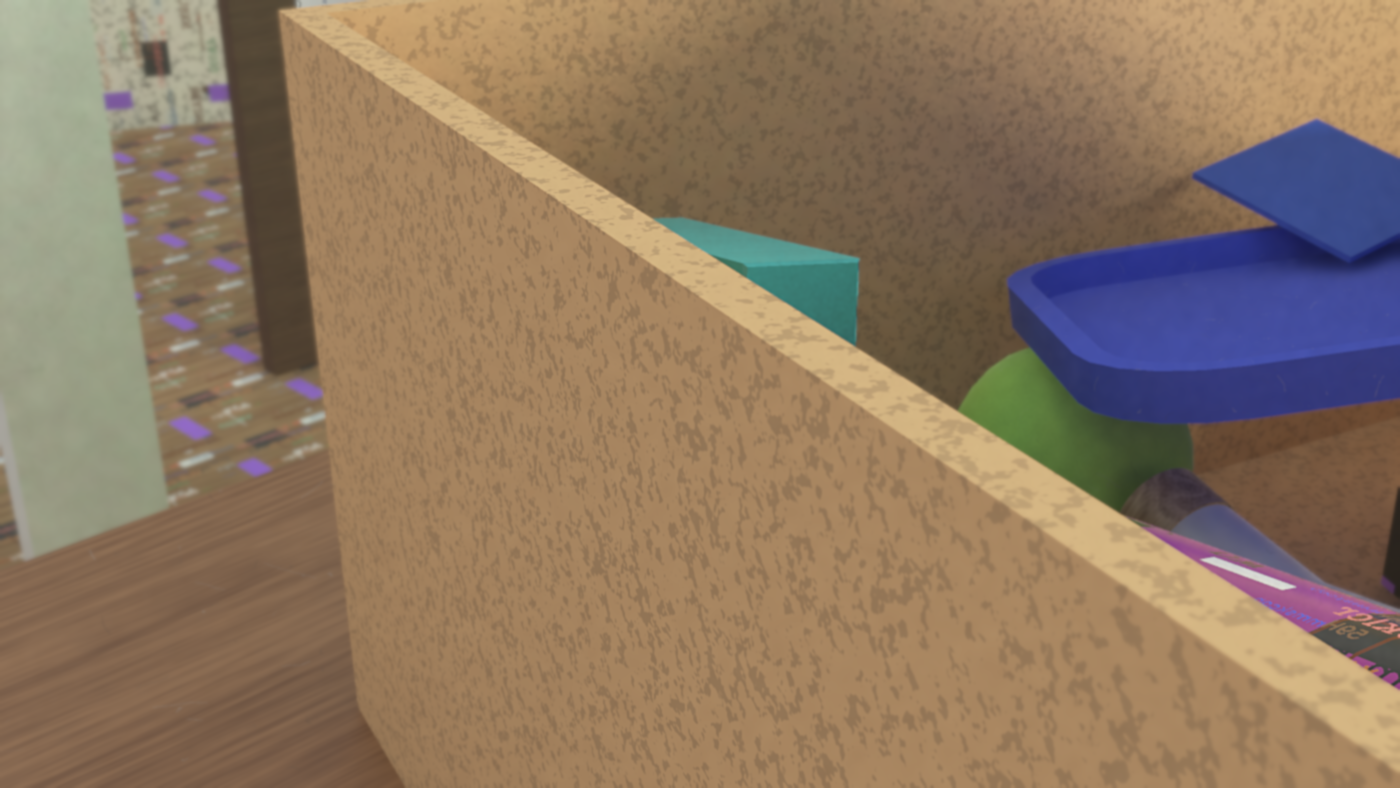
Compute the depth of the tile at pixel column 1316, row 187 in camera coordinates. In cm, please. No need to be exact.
57 cm.

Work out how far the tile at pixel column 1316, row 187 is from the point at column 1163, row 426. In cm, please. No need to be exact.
12 cm.

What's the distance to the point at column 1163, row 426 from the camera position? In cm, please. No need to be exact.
50 cm.

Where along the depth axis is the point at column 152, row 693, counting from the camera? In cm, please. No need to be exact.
55 cm.

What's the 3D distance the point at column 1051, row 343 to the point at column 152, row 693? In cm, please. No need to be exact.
30 cm.

